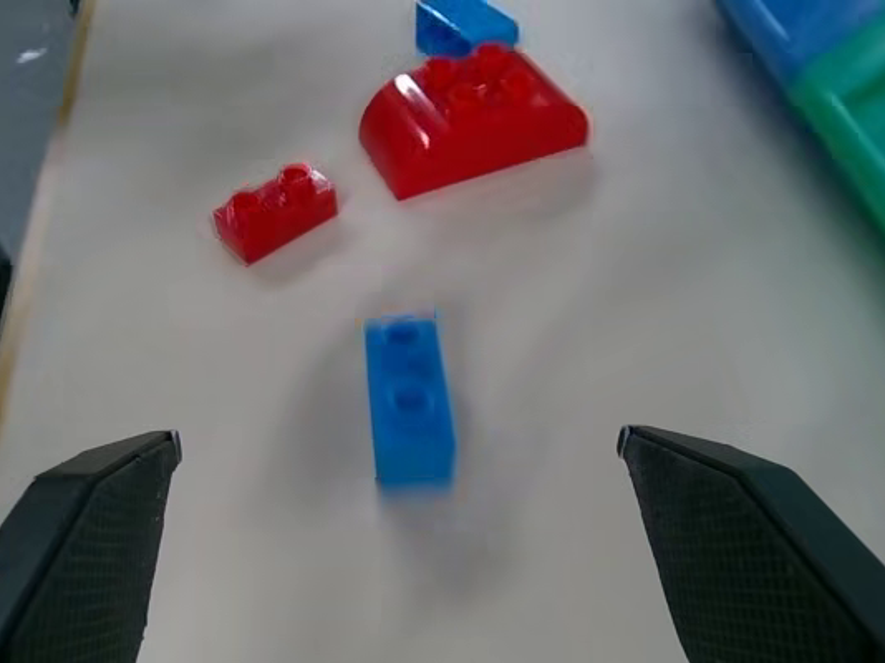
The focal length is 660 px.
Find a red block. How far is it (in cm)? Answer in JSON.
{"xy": [449, 123], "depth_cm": 19.5}
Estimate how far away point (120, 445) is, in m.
0.090
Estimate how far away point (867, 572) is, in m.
0.062
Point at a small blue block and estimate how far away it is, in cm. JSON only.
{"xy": [411, 423], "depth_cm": 14.3}
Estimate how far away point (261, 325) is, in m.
0.189
